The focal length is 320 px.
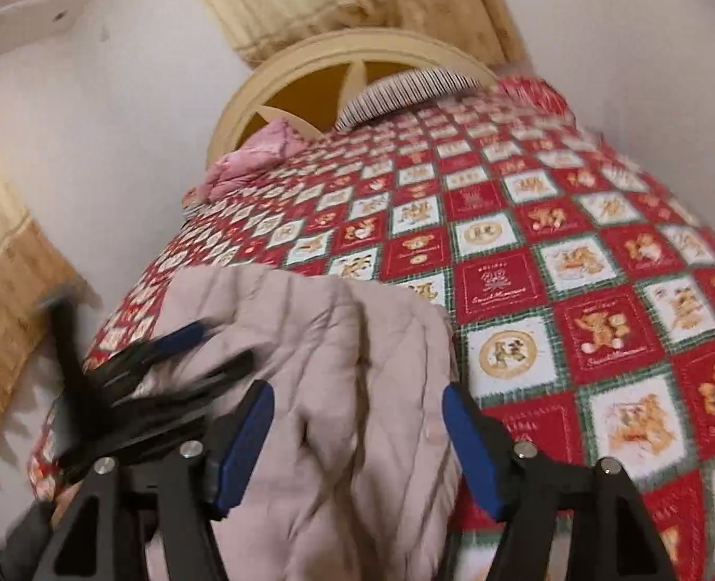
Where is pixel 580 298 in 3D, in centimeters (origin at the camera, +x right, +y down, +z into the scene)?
(21.4, 0.5, 25.0)

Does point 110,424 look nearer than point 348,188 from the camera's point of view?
Yes

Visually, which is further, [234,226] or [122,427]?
[234,226]

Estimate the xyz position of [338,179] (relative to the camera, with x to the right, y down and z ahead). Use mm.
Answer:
(-49, -294, 804)

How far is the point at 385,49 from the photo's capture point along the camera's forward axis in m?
1.301

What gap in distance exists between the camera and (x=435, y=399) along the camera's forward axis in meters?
0.196

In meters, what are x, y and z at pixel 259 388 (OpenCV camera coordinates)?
(-0.034, 0.034, 0.103)

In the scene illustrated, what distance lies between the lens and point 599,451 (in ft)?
0.490

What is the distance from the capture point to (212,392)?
173 millimetres

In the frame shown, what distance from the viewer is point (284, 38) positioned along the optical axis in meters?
1.358

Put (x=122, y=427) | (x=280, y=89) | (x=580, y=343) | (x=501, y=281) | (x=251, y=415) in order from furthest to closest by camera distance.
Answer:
(x=280, y=89), (x=501, y=281), (x=580, y=343), (x=122, y=427), (x=251, y=415)

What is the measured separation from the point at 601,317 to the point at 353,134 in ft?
4.187

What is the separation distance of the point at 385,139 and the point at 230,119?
122.1cm

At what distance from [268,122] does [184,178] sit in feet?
2.609

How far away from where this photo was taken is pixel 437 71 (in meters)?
1.119

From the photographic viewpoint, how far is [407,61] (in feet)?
4.355

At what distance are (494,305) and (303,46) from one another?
1746 millimetres

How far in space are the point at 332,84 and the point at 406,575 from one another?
1868 mm

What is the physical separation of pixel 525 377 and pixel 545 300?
0.090 meters

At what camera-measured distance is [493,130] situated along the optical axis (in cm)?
68.9

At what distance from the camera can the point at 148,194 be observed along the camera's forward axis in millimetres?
1922

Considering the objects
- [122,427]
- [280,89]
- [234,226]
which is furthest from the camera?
[280,89]

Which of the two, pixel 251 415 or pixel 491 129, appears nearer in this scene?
pixel 251 415
